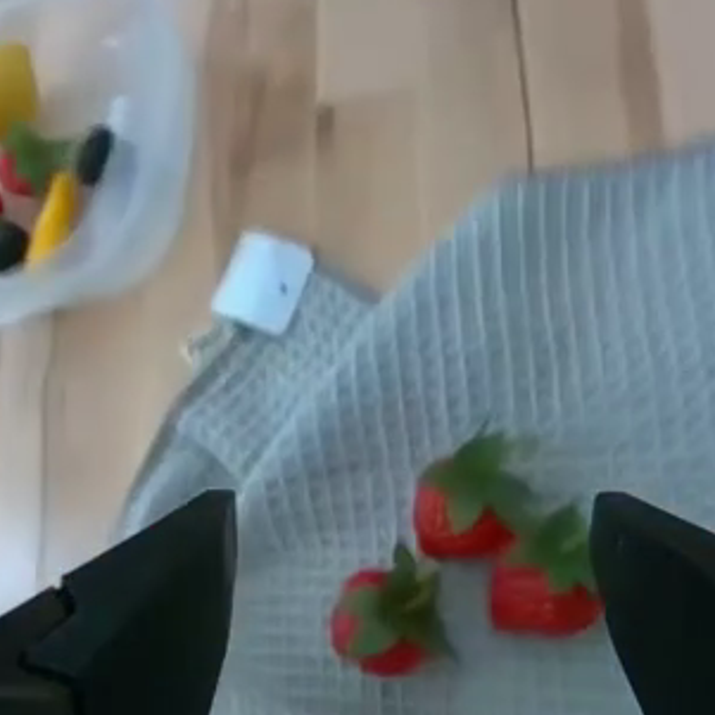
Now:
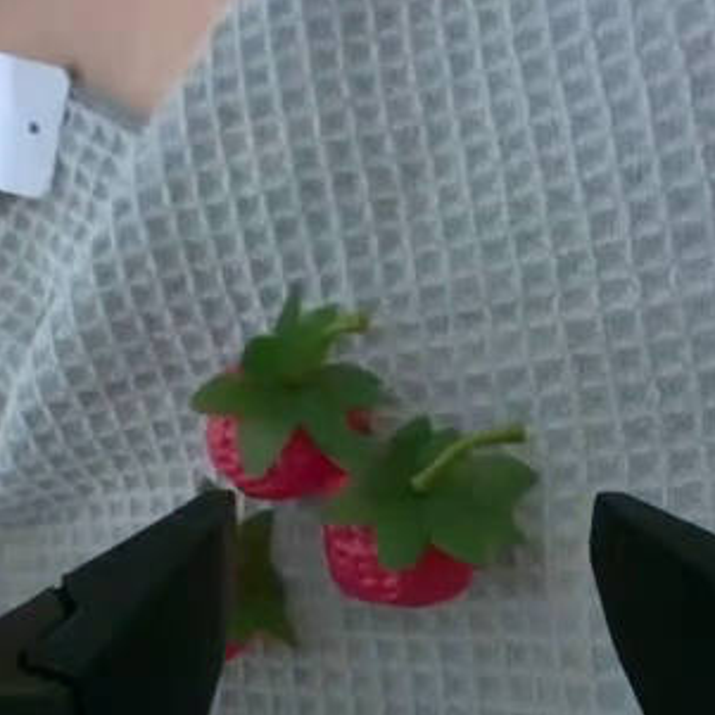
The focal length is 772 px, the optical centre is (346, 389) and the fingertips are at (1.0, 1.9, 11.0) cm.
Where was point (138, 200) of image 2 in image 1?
[374, 348]
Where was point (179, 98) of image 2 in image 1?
[410, 286]
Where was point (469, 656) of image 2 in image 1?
[584, 684]
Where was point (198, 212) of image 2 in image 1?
[415, 361]
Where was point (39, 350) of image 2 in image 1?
[285, 438]
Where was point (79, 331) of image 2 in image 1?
[318, 428]
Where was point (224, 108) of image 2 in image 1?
[441, 296]
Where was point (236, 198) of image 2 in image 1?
[443, 355]
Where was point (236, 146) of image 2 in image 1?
[447, 322]
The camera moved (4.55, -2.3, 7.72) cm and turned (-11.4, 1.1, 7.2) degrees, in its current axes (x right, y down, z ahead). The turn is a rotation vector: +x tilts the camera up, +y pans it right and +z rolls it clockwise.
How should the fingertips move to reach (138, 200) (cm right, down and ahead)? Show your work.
Same point in image 1: (374, 348)
Lens distortion: small
Corrected for the turn = (374, 348) rotated by (11.4, -1.1, -7.2) degrees = (344, 188)
Parallax in x = 344 - 138 = 206 px
Pixels from centre = 344 - 346 = -2 px
Depth = (focal length * move right - pixels from centre * move ahead) / parallax = (772 * 4.55 - (-2) * 7.72) / 206 = (3512.6 - (-15.44)) / 206 = 3528.04 / 206 = 17.1 cm
Right of the camera = (x - centre x) * depth / focal length = (138 - 346) * 17.1 / 772 = -4.6 cm
Down from the camera = (y - centre y) * depth / focal length = (200 - 389) * 17.1 / 772 = -4.2 cm
From the fingertips = (right, down, depth) - fingertips = (-4.6, -4.2, 17.1) - (1.0, 1.9, 11.0) = (-5.6, -6.1, 6.1) cm
Between the fingers? no
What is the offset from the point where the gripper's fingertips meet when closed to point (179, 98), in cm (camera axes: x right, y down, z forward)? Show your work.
Same point in image 1: (410, 286)
Lens distortion: small
Corrected for the turn = (410, 286) rotated by (11.4, -1.1, -7.2) degrees = (374, 117)
Parallax in x = 374 - 179 = 195 px
Pixels from centre = 374 - 346 = 28 px
Depth = (focal length * move right - pixels from centre * move ahead) / parallax = (772 * 4.55 - 28 * 7.72) / 195 = (3512.6 - 216.16) / 195 = 3296.44 / 195 = 16.9 cm
Right of the camera = (x - centre x) * depth / focal length = (179 - 346) * 16.9 / 772 = -3.7 cm
Down from the camera = (y - centre y) * depth / focal length = (98 - 389) * 16.9 / 772 = -6.4 cm
From the fingertips = (right, down, depth) - fingertips = (-3.7, -6.4, 16.9) - (1.0, 1.9, 11.0) = (-4.7, -8.3, 5.9) cm
Between the fingers? no
